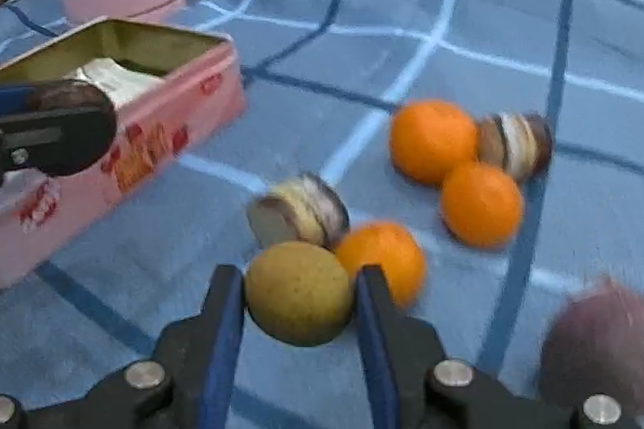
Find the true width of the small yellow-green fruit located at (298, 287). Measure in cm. Approx. 2.4 cm
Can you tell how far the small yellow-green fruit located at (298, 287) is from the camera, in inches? Approx. 4.3 in
